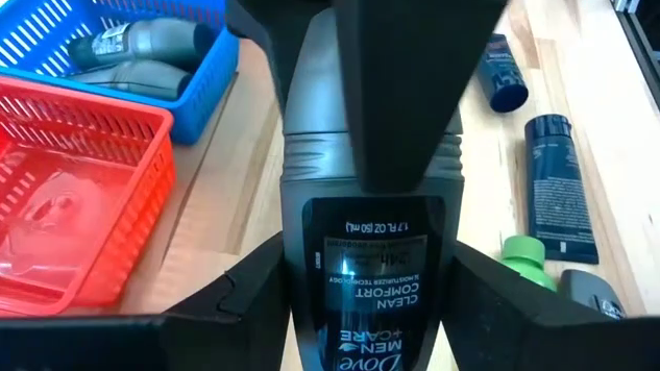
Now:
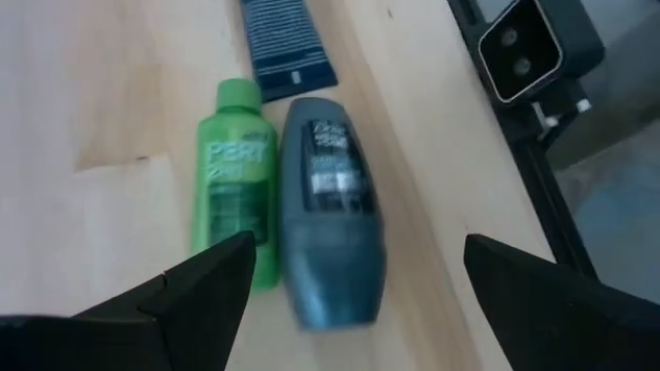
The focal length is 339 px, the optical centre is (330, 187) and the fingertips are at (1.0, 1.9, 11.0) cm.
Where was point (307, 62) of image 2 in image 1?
[577, 238]
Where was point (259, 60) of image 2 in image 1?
[540, 225]
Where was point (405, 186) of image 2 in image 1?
out of view
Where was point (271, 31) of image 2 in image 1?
[552, 206]
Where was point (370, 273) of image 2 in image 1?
out of view
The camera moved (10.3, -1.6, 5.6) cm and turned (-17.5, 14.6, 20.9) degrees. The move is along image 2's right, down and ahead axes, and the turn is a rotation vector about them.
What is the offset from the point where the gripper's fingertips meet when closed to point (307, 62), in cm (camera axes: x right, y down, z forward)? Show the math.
Match in image 1: (577, 238)
Lens distortion: small
Without the rotation = (577, 238) rotated by (17.5, -14.6, -20.9) degrees = (454, 67)
Disparity in x = 454 - 307 = 147 px
Pixels from centre = 454 - 330 = 124 px
Depth = (focal length × move right - pixels from centre × move ahead) / disparity = (339 × 10.3 - 124 × 5.6) / 147 = (3491.7 - 694.4) / 147 = 2797.3 / 147 = 19.0 cm
Right of the camera = (x - centre x) × depth / focal length = (307 - 330) × 19.0 / 339 = -1.3 cm
Down from the camera = (y - centre y) × depth / focal length = (62 - 187) × 19.0 / 339 = -7.0 cm
From the fingertips = (right, down, depth) - fingertips = (-1.3, -7.0, 19.0) - (1.0, 1.9, 11.0) = (-2.3, -8.9, 8.0) cm
Would the fingertips close on that exact spot? no
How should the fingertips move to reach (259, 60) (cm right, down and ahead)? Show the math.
Match in image 1: (540, 225)
Lens distortion: small
Without the rotation = (540, 225) rotated by (17.5, -14.6, -20.9) degrees = (424, 66)
Disparity in x = 424 - 259 = 165 px
Pixels from centre = 424 - 330 = 94 px
Depth = (focal length × move right - pixels from centre × move ahead) / disparity = (339 × 10.3 - 94 × 5.6) / 165 = (3491.7 - 526.4) / 165 = 2965.3 / 165 = 18.0 cm
Right of the camera = (x - centre x) × depth / focal length = (259 - 330) × 18.0 / 339 = -3.8 cm
Down from the camera = (y - centre y) × depth / focal length = (60 - 187) × 18.0 / 339 = -6.7 cm
From the fingertips = (right, down, depth) - fingertips = (-3.8, -6.7, 18.0) - (1.0, 1.9, 11.0) = (-4.8, -8.6, 7.0) cm
Would the fingertips close on that exact spot? no
